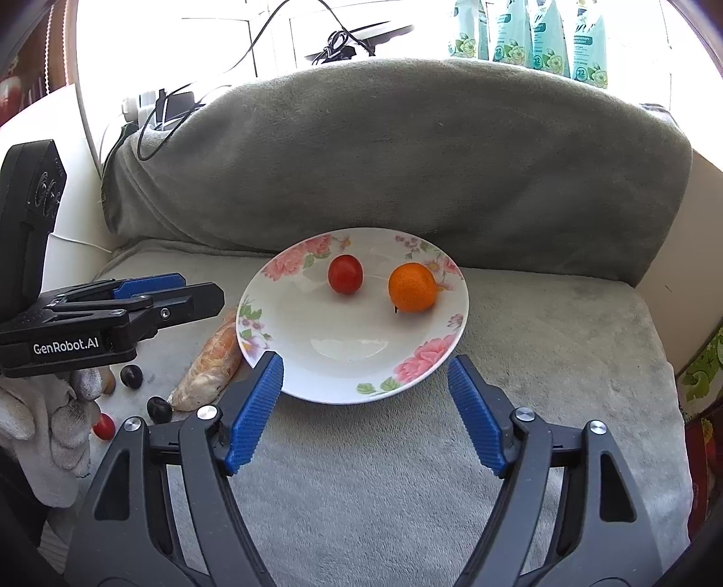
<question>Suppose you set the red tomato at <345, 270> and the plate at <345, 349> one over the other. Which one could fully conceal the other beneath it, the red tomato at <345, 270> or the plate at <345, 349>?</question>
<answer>The plate.</answer>
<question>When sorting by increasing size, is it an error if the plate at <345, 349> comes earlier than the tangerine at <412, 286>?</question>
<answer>Yes.</answer>
